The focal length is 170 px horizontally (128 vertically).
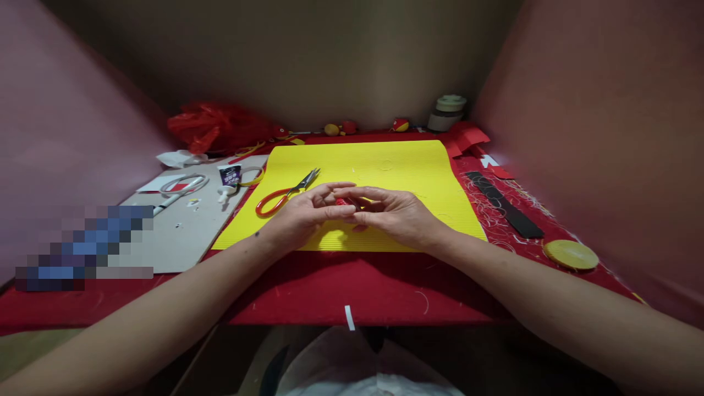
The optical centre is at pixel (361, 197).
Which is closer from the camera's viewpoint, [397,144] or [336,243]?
[336,243]

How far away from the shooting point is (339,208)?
0.188 meters

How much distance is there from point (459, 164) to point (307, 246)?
36.0 centimetres

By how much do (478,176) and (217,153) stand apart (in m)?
0.662

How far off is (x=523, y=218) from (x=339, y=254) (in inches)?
10.83

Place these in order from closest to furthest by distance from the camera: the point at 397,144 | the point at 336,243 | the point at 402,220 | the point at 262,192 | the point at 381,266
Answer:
1. the point at 402,220
2. the point at 381,266
3. the point at 336,243
4. the point at 262,192
5. the point at 397,144

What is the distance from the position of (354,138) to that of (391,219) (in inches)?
16.16

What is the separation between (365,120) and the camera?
513mm

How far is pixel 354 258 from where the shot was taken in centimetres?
23.2

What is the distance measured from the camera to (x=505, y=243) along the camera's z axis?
0.763 ft

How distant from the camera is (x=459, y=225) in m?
0.257

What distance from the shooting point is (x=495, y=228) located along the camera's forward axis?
0.251 m

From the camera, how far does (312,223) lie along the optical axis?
183mm

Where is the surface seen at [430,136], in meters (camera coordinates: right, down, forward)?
(0.183, -0.215, 0.463)

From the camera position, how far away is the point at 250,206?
0.317 m

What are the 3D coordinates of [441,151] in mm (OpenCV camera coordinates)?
(168, -128, 366)

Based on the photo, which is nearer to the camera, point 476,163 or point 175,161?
point 476,163

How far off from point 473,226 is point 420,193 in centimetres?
10.3

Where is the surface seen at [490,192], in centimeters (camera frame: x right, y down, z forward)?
(22.4, -1.3, 30.2)

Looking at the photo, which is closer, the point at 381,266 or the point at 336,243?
the point at 381,266

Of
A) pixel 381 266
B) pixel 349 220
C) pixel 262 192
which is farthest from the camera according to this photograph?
pixel 262 192

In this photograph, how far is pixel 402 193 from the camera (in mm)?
181

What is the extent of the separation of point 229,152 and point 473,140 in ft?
2.017
